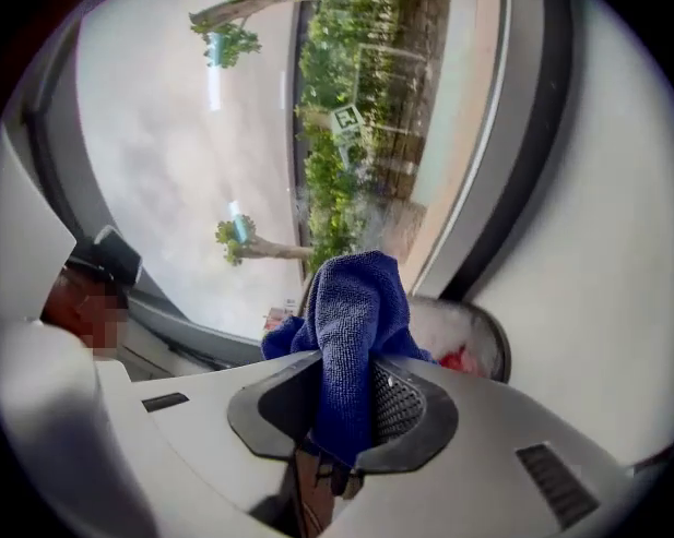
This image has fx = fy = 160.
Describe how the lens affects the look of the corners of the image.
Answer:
The wide fisheye-style lens leaves the corners dark and bends the scene around the edges.
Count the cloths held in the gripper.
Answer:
There is one cloth in the gripper.
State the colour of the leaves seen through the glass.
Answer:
The leaves are green.
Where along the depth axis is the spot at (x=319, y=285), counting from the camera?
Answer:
The spot at (x=319, y=285) sits about 10.1 cm away.
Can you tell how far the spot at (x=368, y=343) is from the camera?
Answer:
I'd say 8.9 cm.
